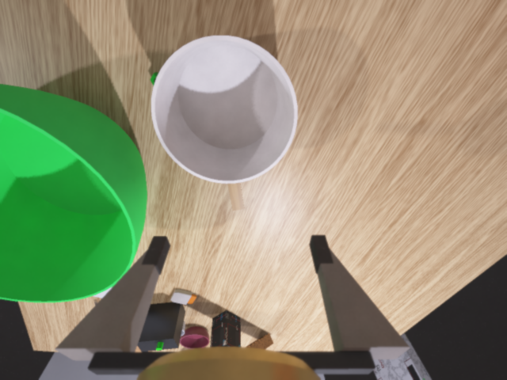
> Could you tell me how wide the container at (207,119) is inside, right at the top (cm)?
12.6 centimeters
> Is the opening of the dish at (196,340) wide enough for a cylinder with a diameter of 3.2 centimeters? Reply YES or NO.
YES
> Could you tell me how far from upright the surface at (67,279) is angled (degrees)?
7 degrees
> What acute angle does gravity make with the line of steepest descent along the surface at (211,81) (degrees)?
90 degrees
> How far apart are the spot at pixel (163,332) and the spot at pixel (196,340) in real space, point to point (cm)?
17.7 centimeters
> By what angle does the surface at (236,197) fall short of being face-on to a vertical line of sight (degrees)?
0 degrees
